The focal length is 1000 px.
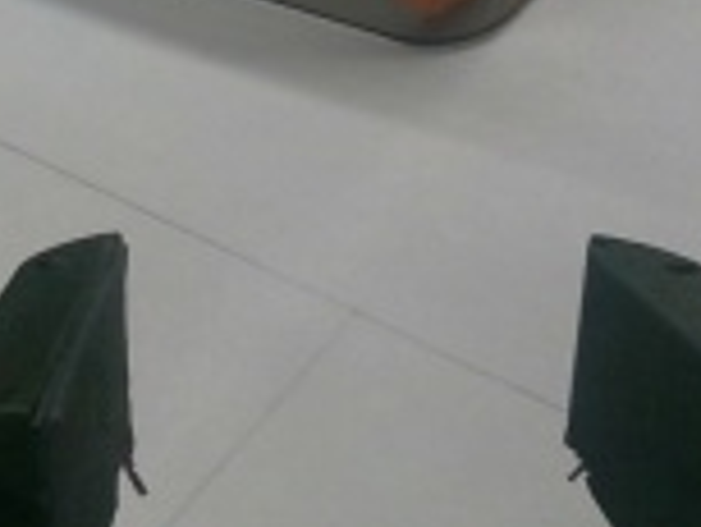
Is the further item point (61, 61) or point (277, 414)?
point (61, 61)

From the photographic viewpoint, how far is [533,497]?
0.17 m

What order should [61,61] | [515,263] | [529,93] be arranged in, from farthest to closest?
[61,61] → [529,93] → [515,263]

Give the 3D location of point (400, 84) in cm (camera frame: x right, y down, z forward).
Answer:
(1.2, -4.4, 25.0)

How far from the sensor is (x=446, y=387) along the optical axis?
188 millimetres

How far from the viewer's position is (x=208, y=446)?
0.609 ft

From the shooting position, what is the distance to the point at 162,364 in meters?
0.20

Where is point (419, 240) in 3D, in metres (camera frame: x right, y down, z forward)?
(0.014, -0.005, 0.214)

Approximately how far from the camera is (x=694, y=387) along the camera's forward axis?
0.08m

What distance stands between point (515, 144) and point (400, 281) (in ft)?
0.15

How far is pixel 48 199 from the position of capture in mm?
238

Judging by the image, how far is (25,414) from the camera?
2.76 inches

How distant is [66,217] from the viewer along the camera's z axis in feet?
0.77

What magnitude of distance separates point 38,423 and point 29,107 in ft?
0.69

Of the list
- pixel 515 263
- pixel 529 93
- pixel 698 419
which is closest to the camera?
pixel 698 419

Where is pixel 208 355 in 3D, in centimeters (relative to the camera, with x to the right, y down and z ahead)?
(-2.9, 1.9, 20.0)

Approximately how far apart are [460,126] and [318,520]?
104 millimetres

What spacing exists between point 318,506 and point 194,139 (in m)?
0.11

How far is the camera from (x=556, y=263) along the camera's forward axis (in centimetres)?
20.6

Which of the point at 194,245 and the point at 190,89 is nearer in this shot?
the point at 194,245

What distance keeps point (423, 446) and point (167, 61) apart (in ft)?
0.46

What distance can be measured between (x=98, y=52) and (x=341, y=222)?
0.10 meters
